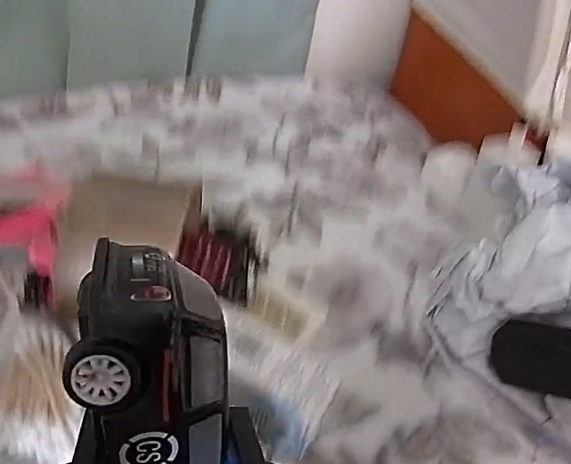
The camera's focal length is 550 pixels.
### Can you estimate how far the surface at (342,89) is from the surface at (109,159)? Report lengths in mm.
About 264 millimetres.

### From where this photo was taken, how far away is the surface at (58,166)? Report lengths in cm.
About 38.9 centimetres.

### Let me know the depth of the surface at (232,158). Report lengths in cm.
About 42.7 centimetres.

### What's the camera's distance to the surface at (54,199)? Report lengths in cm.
About 32.1 centimetres.

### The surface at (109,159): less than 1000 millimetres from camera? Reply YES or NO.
YES.

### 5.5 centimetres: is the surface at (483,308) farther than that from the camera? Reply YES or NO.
YES.

